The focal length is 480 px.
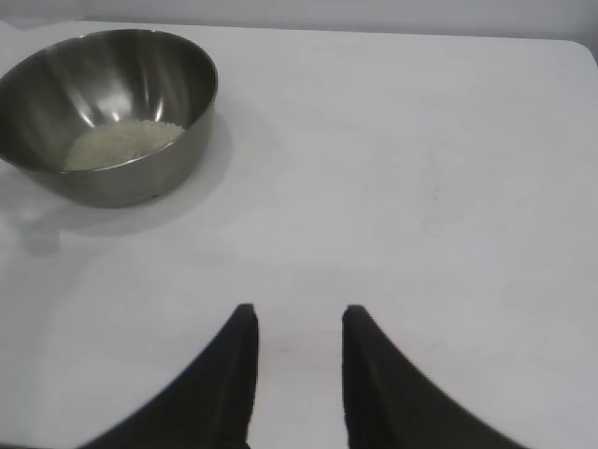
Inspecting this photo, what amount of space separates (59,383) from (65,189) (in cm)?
11.6

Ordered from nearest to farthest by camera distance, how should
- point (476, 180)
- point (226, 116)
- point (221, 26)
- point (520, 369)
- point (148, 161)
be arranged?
point (520, 369) → point (148, 161) → point (476, 180) → point (226, 116) → point (221, 26)

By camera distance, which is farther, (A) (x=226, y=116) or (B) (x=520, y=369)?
(A) (x=226, y=116)

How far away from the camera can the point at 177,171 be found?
13.22 inches

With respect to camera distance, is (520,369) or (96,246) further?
(96,246)

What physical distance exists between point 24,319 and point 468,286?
0.269 m

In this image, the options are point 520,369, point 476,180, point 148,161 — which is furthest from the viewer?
point 476,180

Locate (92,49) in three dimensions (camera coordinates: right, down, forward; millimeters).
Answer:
(-168, -132, 388)

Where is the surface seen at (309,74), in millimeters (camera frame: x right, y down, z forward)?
(7, -132, 455)

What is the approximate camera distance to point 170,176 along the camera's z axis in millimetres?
332

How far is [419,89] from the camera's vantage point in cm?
43.3

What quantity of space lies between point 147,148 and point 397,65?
24.5cm

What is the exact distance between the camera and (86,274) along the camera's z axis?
309mm

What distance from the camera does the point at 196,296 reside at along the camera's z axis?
0.974ft

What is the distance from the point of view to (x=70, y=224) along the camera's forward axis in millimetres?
337

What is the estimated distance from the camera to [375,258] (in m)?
0.312

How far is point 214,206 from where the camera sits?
0.345 m

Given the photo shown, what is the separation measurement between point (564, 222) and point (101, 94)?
1.202ft

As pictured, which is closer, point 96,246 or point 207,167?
point 96,246

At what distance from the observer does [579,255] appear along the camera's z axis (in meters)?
0.311

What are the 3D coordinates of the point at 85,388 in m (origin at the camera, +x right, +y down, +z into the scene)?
(-0.117, 0.094, 0.261)

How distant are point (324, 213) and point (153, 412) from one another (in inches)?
10.58

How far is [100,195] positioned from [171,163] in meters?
0.050
